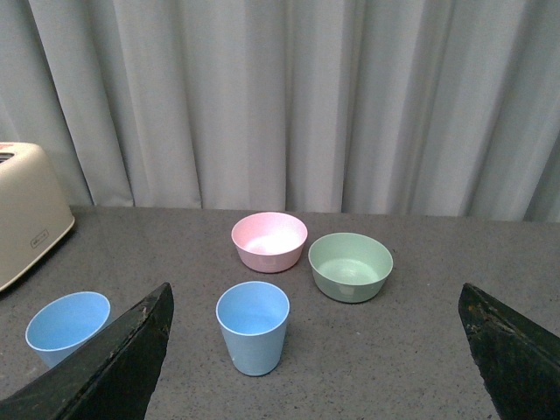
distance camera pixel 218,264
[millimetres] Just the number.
558

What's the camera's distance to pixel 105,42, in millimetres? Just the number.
572

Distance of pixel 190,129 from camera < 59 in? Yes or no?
yes

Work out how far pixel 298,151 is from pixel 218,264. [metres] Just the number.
0.260

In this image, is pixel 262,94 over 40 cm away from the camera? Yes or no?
yes

